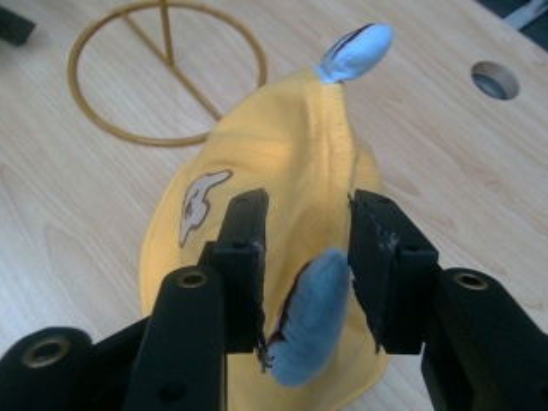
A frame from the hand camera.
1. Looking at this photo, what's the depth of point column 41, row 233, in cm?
From the viewpoint of this photo, point column 41, row 233 is 24.2cm away.
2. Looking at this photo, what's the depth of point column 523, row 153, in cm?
From the viewpoint of this photo, point column 523, row 153 is 32.9cm away.
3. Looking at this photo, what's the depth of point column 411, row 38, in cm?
From the viewpoint of this photo, point column 411, row 38 is 37.1cm away.
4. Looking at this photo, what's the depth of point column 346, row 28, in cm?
From the viewpoint of this photo, point column 346, row 28 is 36.4cm away.
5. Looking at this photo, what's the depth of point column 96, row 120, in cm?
From the viewpoint of this photo, point column 96, row 120 is 28.0cm away.
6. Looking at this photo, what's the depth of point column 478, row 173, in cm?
From the viewpoint of this photo, point column 478, row 173 is 31.2cm away.
